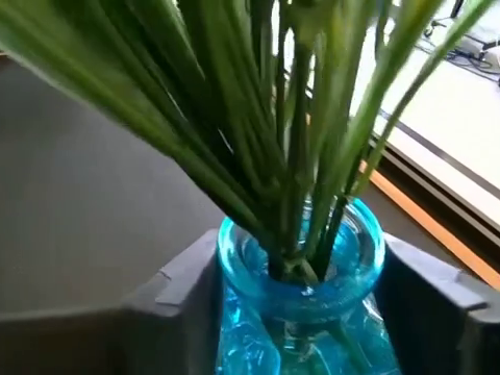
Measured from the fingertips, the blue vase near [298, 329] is 1.2 in away.
